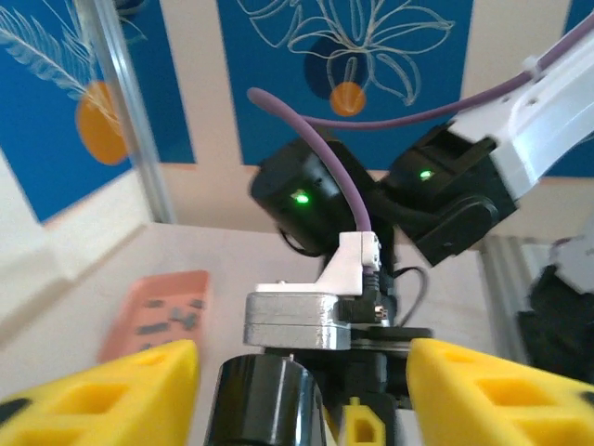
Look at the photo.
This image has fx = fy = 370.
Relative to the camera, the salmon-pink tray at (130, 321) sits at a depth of 55.8 cm.
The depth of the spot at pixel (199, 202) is 86.8 cm.
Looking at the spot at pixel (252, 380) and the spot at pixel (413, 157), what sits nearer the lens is the spot at pixel (252, 380).
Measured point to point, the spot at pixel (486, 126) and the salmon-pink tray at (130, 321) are 54.1 cm apart.
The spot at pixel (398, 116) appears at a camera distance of 64.0 cm.
